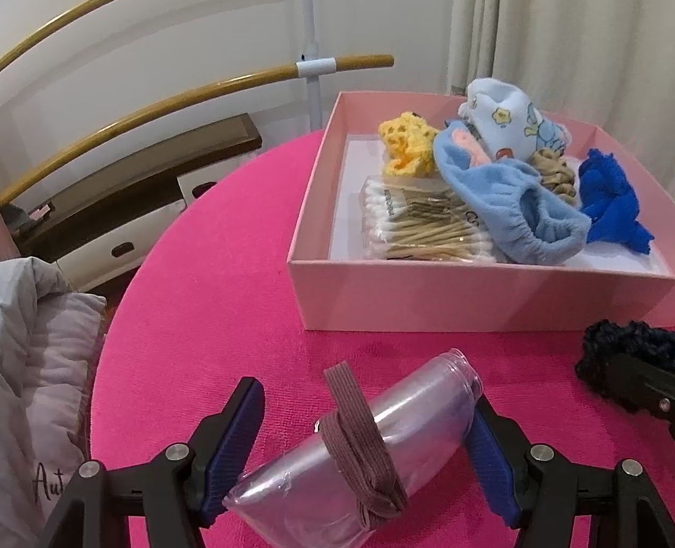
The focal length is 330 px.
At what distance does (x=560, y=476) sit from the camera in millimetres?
54

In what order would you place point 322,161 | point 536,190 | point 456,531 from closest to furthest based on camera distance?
1. point 456,531
2. point 536,190
3. point 322,161

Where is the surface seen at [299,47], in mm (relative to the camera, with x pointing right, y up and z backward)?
(-164, 914, -1115)

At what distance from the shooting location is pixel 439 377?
9.1 cm

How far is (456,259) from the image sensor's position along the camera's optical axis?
15.8 centimetres

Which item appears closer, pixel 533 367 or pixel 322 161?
pixel 533 367

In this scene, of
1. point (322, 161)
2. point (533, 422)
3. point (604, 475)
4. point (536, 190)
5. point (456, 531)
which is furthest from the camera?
point (322, 161)

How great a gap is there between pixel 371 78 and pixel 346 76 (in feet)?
0.405

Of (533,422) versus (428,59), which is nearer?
(533,422)

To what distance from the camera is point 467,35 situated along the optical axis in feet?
3.504

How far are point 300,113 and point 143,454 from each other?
1429 millimetres

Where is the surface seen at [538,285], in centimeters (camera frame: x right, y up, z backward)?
(8.0, -0.3, -11.7)

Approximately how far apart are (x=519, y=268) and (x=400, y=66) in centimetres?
156.3

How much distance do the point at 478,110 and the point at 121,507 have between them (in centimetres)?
28.4

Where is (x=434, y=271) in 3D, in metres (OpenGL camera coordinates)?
(0.035, 0.001, -0.119)

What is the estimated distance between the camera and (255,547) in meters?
0.093

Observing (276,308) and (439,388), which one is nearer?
(439,388)

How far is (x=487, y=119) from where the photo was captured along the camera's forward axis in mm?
206

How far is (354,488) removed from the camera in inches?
2.70

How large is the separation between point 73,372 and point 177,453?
18.86 inches

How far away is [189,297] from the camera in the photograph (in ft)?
0.606

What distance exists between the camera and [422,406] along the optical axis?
0.085m

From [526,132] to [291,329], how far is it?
0.683 ft
